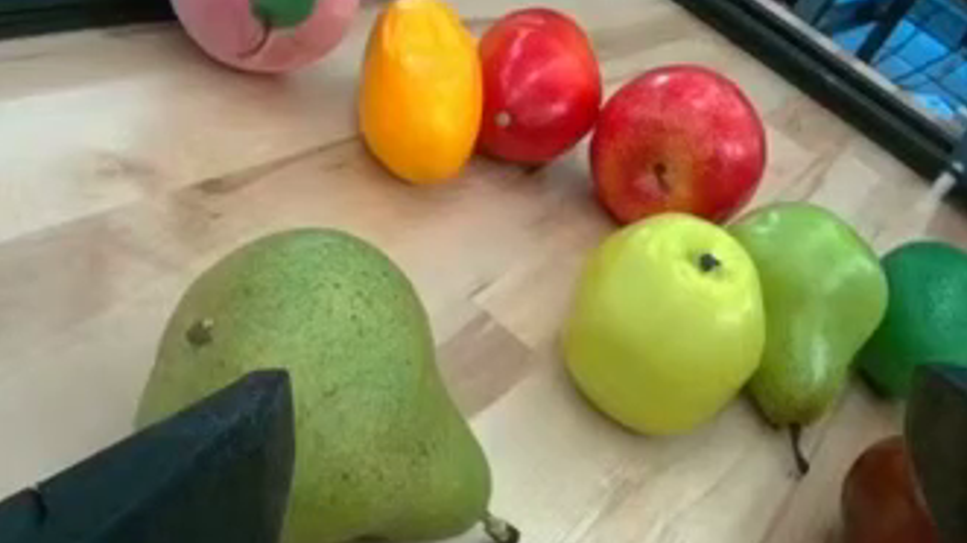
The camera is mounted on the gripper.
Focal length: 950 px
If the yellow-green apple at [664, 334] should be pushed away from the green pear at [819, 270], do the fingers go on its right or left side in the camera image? right
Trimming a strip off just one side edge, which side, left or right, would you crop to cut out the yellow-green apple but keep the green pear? left
